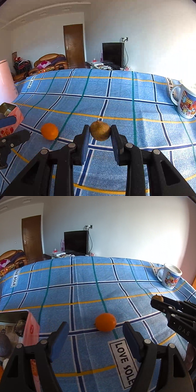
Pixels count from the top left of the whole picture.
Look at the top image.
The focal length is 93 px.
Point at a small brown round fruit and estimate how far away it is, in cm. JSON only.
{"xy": [100, 131], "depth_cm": 10.6}
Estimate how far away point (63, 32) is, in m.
2.961
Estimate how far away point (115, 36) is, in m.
1.536
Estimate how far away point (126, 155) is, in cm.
6.7
